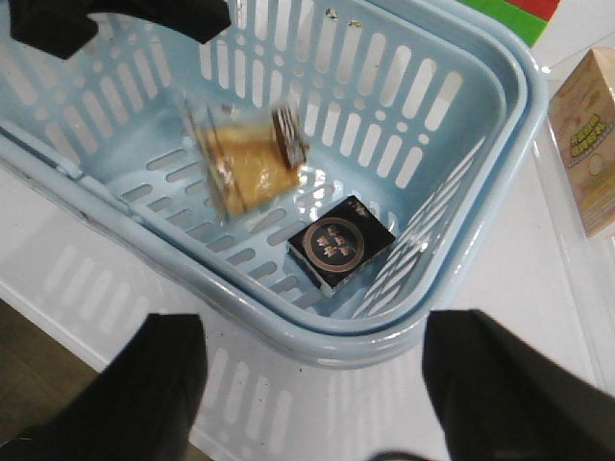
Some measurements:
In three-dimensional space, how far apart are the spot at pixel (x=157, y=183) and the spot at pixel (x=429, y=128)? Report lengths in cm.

~23.6 cm

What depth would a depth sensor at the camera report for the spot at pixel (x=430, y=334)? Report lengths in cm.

~10.9 cm

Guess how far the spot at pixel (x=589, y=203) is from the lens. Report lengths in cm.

~42.8 cm

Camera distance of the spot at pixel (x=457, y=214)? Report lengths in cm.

~22.4 cm

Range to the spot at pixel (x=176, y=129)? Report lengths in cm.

~44.8 cm

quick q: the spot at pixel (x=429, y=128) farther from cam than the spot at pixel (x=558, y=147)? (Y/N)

N

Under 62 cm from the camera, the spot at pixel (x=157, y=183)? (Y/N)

Y

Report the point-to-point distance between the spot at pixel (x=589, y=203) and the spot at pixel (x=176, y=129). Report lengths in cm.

~38.4 cm

